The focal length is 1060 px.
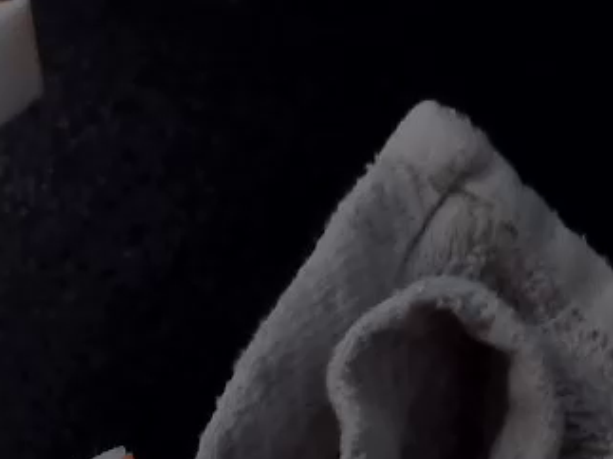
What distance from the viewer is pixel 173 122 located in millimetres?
296

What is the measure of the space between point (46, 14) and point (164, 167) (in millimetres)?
114

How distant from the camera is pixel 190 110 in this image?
0.294 metres

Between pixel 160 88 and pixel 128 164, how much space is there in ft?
0.087

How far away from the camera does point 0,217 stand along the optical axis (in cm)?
31.5

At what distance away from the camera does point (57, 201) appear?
304 millimetres

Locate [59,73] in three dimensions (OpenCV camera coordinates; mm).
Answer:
(-83, -53, 339)

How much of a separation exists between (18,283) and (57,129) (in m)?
0.055

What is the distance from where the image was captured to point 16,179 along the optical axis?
32.0 centimetres

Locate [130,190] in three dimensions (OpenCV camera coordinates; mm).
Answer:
(-50, -11, 290)

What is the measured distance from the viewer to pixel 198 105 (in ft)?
0.968

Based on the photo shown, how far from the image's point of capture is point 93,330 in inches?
10.62

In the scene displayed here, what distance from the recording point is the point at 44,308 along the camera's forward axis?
0.283 m

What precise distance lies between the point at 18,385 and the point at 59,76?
11.3cm

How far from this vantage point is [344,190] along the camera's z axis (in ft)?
0.828

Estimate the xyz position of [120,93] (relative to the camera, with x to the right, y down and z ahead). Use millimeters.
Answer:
(-57, -42, 315)
